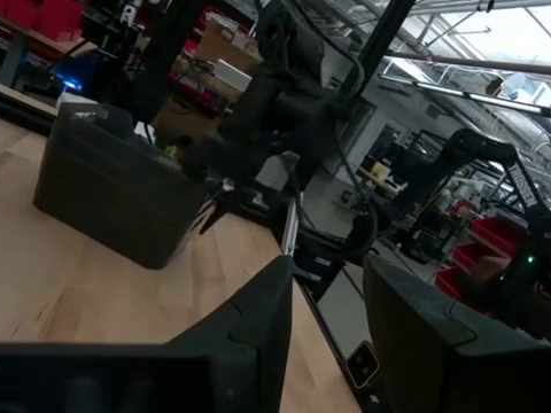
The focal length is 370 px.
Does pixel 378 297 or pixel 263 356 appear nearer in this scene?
pixel 263 356

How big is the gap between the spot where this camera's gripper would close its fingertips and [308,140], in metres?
0.300

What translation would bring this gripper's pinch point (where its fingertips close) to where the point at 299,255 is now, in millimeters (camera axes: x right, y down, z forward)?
(37, 89, 721)

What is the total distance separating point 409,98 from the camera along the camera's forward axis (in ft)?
16.310

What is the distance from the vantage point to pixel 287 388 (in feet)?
1.294

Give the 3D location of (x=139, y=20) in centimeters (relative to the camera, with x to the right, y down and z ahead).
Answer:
(-105.1, -144.6, 294.4)

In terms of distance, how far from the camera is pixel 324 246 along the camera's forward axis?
33.46 inches

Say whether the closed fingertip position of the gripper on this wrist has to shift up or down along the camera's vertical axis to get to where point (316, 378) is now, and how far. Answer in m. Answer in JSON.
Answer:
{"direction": "down", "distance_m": 0.183}

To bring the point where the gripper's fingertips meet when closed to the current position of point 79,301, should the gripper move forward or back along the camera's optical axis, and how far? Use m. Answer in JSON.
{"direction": "forward", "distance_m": 0.256}

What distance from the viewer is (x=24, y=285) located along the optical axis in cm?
34.8

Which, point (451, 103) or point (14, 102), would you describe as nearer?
point (14, 102)

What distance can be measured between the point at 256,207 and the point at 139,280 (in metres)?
0.403

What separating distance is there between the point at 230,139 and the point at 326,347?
309mm

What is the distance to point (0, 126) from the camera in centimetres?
60.0

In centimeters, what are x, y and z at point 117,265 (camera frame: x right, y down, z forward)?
(-18.4, 6.9, 44.4)

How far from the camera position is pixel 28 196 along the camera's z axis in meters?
0.474

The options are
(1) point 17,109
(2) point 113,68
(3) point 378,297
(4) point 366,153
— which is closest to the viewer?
(3) point 378,297

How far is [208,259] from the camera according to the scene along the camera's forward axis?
22.13 inches

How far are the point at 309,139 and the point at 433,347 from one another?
345 millimetres

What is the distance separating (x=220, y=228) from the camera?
0.691 metres

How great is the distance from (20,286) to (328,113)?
1.112ft

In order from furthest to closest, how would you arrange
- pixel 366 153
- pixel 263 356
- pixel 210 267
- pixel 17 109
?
pixel 366 153 → pixel 17 109 → pixel 210 267 → pixel 263 356

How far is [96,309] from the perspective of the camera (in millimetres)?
367

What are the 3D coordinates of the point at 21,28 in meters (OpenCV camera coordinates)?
(-1.442, -1.015, 2.194)

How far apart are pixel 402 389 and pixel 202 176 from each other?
389 millimetres

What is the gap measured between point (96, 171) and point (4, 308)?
176 mm

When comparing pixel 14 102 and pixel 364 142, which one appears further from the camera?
pixel 364 142
